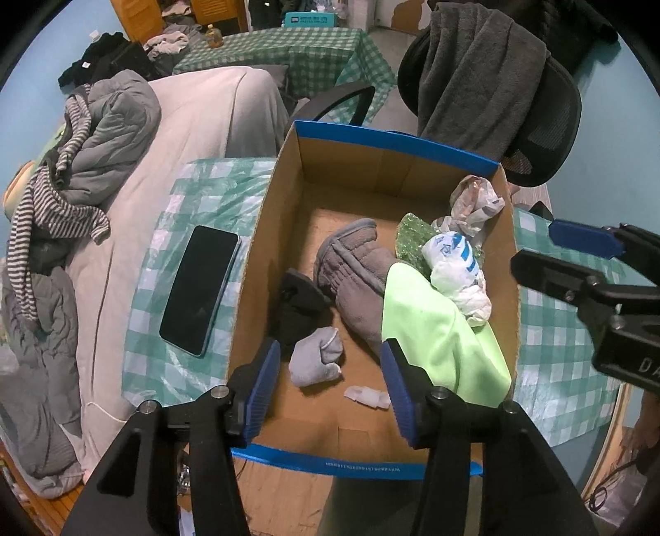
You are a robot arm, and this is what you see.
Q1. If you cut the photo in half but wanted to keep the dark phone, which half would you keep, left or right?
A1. left

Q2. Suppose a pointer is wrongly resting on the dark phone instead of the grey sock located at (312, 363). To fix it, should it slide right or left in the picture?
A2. right

